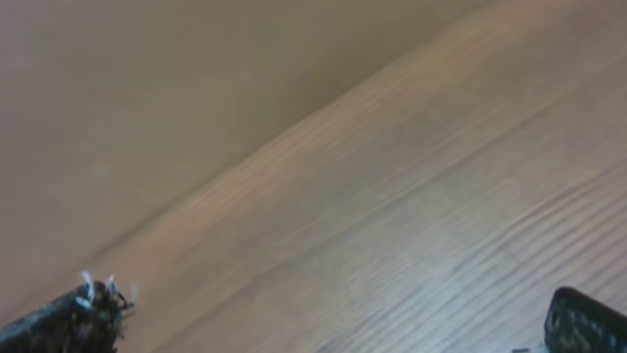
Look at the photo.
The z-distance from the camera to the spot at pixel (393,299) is 0.418m.
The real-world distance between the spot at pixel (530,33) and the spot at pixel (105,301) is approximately 0.528m.
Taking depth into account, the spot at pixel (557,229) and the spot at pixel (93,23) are 0.452m apart.
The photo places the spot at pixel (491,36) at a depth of 0.502m.
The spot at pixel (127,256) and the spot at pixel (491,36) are 0.536m apart.
